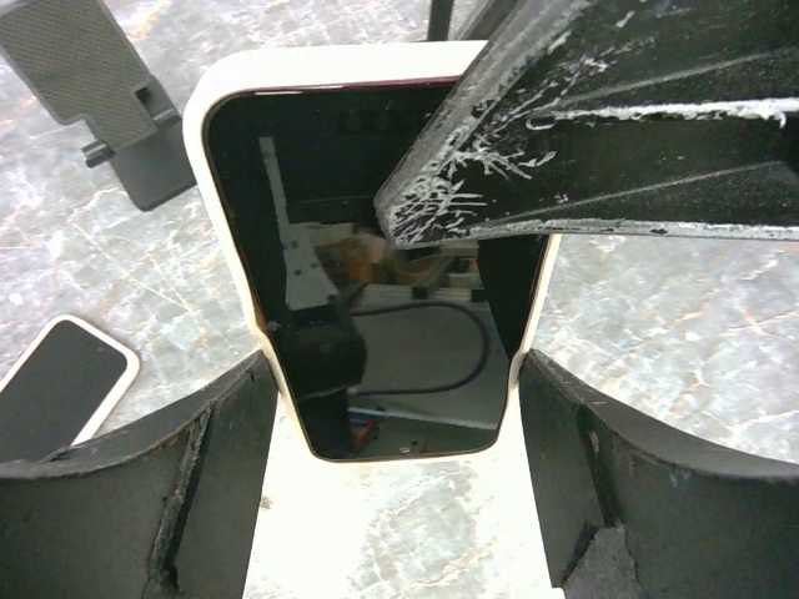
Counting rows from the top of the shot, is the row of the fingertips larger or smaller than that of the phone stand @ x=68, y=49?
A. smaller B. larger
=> B. larger
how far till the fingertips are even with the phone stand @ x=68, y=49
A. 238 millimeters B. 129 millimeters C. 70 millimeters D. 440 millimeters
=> A. 238 millimeters
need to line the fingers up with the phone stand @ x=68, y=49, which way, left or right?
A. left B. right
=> A. left
